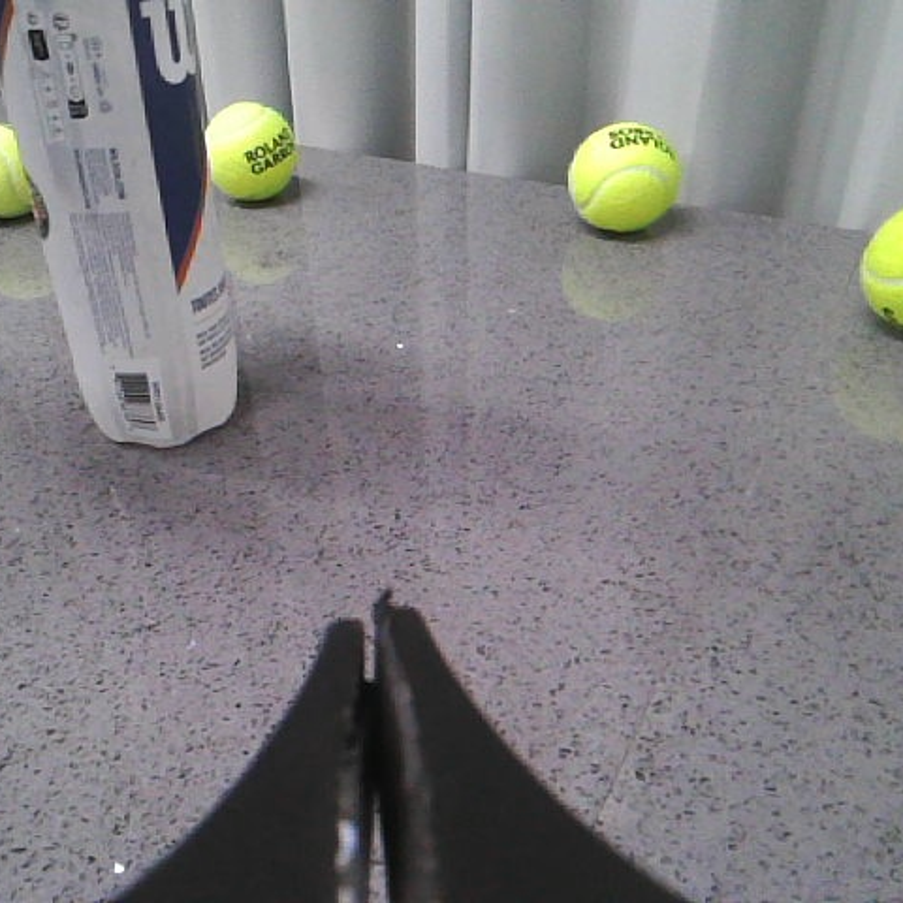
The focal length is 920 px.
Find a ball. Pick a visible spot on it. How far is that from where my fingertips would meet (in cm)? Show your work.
Where the fingertips would meet: pixel (382, 684), depth: about 11.7 cm
Ball: pixel (625, 174), depth: about 57.0 cm
Ahead = object depth - fingertip depth = 57.0 - 11.7 = 45.3 cm
Right of the fingertips: about 16.0 cm
Down from the fingertips: about -18.9 cm
Distance = sqrt(ahead^2 + right^2 + down^2) = sqrt(45.3^2 + 16.0^2 + (-18.9)^2) = 51.6 cm
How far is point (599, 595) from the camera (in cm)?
34.0
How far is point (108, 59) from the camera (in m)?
0.321
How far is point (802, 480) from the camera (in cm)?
39.1
